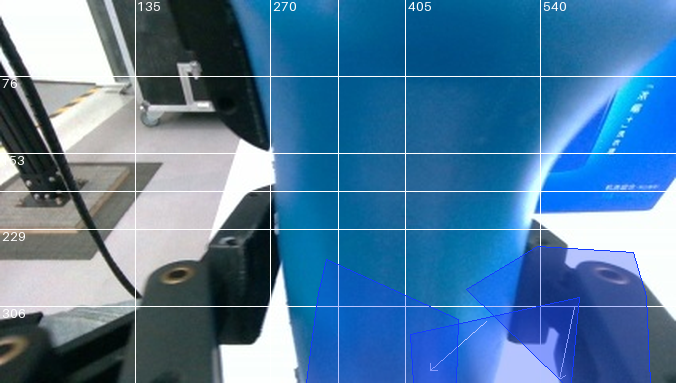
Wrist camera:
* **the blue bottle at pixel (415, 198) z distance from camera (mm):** 49
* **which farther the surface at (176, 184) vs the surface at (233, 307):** surface at (176, 184)
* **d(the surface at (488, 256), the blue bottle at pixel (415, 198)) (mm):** 18
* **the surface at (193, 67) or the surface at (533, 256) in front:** surface at (533, 256)
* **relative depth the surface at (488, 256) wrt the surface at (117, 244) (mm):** -1131
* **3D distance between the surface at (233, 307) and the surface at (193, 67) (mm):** 1951
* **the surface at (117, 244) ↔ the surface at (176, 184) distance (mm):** 371
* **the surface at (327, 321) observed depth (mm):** 63
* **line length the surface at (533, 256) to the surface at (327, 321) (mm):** 44
